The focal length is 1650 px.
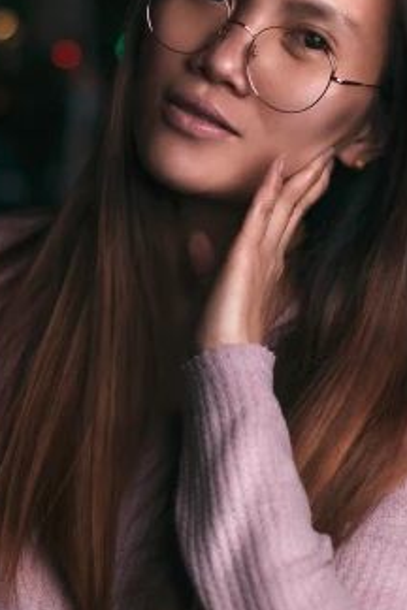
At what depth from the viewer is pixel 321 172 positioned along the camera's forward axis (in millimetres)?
1566

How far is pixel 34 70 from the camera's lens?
276 centimetres

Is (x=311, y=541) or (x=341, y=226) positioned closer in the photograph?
(x=311, y=541)

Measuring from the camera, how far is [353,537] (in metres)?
1.38

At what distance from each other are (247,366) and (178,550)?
172 mm

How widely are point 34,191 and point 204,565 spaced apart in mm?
1619

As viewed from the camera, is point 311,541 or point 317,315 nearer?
point 311,541

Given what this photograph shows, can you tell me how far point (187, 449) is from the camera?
1377mm

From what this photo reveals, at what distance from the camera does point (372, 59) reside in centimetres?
152

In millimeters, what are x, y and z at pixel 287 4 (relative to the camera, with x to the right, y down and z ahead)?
(76, -271, 1481)

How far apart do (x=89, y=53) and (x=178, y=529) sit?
1.60 metres

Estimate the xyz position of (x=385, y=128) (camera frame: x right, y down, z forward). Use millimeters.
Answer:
(175, -170, 1587)

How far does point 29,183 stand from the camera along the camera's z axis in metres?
2.85

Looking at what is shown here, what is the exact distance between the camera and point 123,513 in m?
1.50

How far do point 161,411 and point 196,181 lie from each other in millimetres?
220

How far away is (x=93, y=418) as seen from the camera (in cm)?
150

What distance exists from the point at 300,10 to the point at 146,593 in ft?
1.76

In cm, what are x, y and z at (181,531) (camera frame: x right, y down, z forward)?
(-2, 18, 135)

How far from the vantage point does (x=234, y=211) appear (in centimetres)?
161

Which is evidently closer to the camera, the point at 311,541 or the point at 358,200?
the point at 311,541

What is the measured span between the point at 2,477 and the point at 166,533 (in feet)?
0.52
